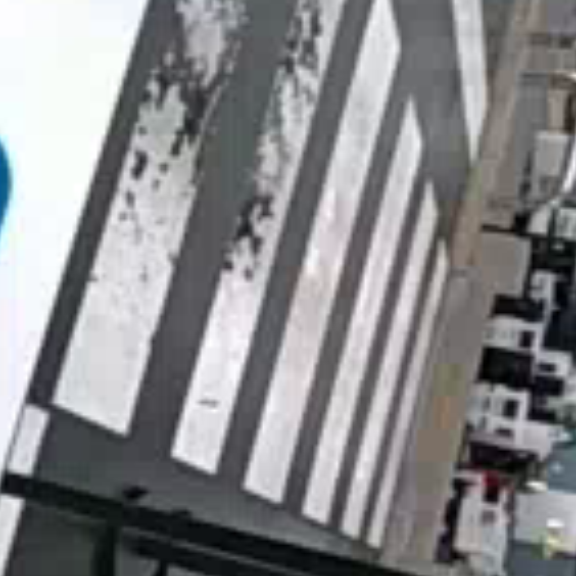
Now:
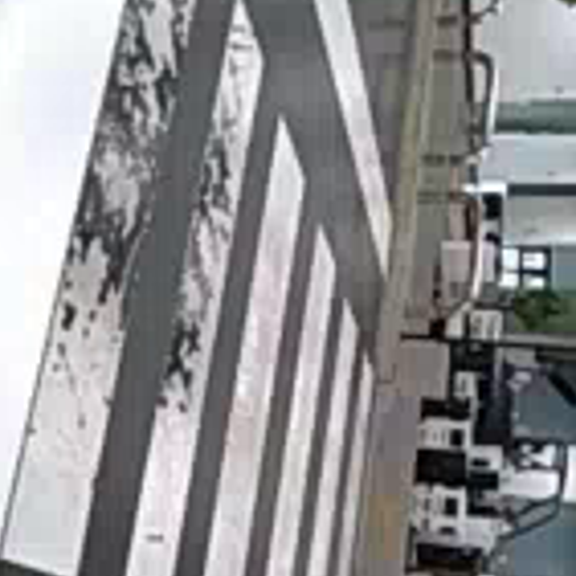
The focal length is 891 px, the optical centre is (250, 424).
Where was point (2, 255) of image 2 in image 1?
[58, 45]
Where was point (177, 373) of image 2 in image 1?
[246, 238]
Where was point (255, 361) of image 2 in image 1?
[328, 235]
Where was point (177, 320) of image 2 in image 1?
[252, 182]
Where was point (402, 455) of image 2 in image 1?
[468, 350]
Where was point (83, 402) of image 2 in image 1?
[147, 256]
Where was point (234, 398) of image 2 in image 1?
[303, 270]
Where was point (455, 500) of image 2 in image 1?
[516, 402]
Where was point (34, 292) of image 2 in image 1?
[92, 94]
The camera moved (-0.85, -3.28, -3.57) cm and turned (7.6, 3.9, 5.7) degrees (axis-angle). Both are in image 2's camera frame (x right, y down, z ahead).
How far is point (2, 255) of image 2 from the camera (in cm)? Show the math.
Same point in image 1: (58, 45)
Lens distortion: small
With the camera's turn undone = (58, 45) rotated by (-7.6, -3.9, -5.7) degrees = (-27, 195)
Parallax in y = 195 − 255 = -60 px
Pixels from centre = 195 − 424 = -229 px
Depth = (focal length × move down − pixels from centre × move ahead) / parallax = (891 × (-3.28) − (-229) × (-3.57)) / (-60) = (-2922.48 − 817.53) / (-60) = -3740.01 / (-60) = 62.3 cm
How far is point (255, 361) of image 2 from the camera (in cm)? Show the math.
Same point in image 1: (328, 235)
Lens distortion: small
With the camera's turn undone = (328, 235) rotated by (-7.6, -3.9, -5.7) degrees = (253, 352)
Parallax in y = 352 − 361 = -9 px, too small to triangulate
Estimated depth ≈ 386.1 cm
